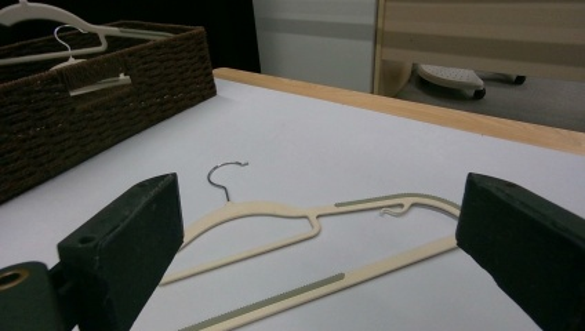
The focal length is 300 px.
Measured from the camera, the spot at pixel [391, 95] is 175.2 cm away.
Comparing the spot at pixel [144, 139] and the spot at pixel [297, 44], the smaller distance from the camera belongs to the spot at pixel [144, 139].
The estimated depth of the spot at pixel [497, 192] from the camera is 7.9 cm.
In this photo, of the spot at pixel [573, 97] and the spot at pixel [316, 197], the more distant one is the spot at pixel [573, 97].
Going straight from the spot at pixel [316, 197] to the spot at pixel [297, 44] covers 147.3 cm.
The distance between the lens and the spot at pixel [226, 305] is 22.8 cm.
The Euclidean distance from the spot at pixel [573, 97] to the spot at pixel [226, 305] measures 213.9 cm.
